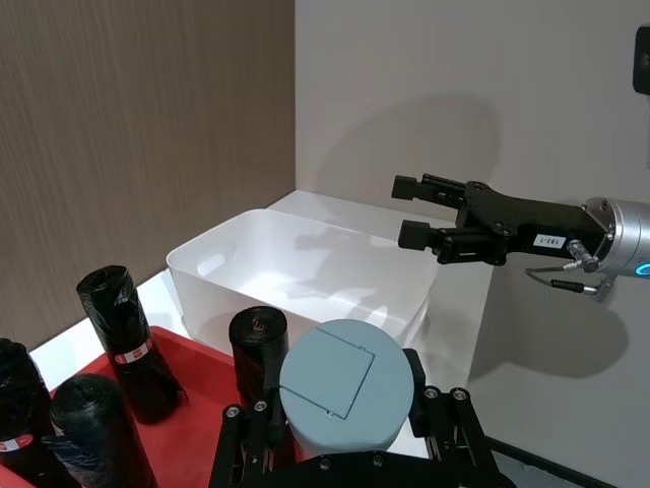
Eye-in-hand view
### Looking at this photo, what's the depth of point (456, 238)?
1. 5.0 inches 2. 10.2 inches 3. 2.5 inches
2

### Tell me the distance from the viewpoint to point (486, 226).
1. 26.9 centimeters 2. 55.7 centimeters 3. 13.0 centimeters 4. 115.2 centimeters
1

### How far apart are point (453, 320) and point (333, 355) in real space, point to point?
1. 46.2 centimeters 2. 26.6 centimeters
1

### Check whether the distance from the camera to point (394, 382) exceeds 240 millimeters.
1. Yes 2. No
2

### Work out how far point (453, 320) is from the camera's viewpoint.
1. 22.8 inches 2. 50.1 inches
1

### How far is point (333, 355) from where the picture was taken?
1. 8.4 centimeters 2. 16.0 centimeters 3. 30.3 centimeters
2

